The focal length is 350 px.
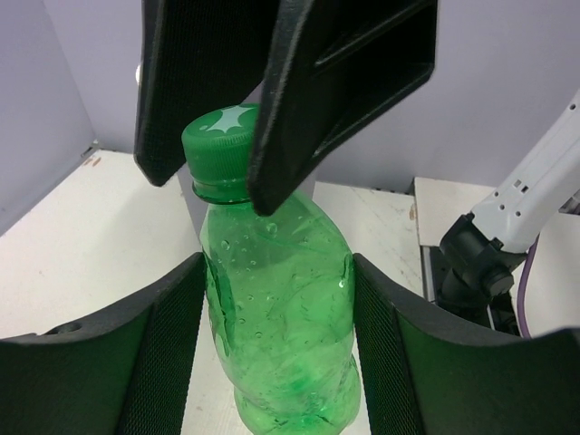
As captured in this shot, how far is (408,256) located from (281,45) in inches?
21.86

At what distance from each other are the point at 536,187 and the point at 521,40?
319 mm

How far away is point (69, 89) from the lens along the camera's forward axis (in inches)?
28.72

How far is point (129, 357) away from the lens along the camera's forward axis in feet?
0.264

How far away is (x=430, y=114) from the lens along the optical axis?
64.4cm

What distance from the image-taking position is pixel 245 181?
104mm

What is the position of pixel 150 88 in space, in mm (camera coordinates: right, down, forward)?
(-39, -36, 95)

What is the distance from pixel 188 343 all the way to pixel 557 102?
711 millimetres

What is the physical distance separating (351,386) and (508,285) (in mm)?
328

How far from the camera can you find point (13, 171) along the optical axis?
0.633 m

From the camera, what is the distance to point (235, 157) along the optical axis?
0.325ft

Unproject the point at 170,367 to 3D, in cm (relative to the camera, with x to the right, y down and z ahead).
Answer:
(-3.8, 4.4, 10.6)

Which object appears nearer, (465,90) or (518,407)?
(518,407)

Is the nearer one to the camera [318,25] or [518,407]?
[518,407]

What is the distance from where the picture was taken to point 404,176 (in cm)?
74.0

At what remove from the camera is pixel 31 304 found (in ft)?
1.634

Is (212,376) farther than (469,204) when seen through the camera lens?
No

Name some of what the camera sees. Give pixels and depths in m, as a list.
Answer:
- bottle [272,317]: 0.129 m
